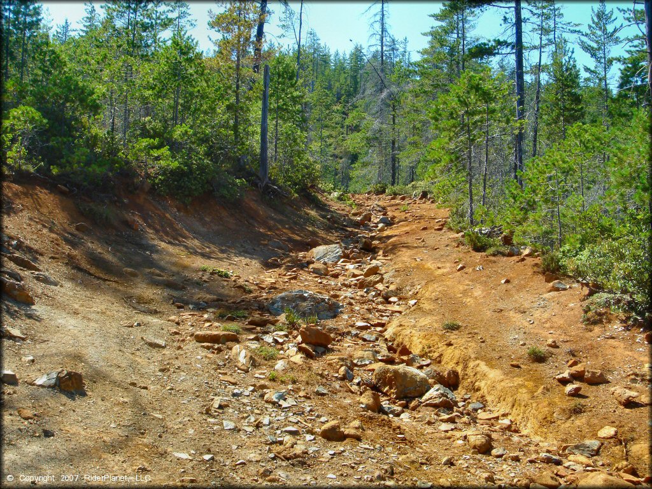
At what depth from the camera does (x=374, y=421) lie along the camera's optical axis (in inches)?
245

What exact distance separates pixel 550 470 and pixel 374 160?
3191cm

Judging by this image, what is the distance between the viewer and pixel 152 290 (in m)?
9.41

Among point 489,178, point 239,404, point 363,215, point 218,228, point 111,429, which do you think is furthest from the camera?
point 363,215

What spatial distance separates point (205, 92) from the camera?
54.0 feet

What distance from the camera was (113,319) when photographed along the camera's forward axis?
7.55 metres

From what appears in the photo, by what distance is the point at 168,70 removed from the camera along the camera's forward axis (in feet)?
51.0

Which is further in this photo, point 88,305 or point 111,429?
point 88,305

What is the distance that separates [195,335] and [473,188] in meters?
12.2

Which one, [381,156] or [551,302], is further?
[381,156]

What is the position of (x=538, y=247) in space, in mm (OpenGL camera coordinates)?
(5225, -70, -11188)

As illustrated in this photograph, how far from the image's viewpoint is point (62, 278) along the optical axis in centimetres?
842

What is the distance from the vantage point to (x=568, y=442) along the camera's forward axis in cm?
592

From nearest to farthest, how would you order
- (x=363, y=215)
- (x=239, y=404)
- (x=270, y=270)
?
(x=239, y=404)
(x=270, y=270)
(x=363, y=215)

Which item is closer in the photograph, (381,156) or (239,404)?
(239,404)

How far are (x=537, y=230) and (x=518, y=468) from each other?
714 centimetres

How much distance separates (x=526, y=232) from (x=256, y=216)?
9.56m

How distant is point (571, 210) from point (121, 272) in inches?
401

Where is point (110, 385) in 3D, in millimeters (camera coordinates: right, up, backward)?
(-2638, -1726, -5582)

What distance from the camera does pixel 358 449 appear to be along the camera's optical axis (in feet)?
17.6

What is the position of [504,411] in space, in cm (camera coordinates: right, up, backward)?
(266, -248, -679)

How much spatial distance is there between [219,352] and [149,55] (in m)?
17.9

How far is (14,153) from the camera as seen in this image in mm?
10344
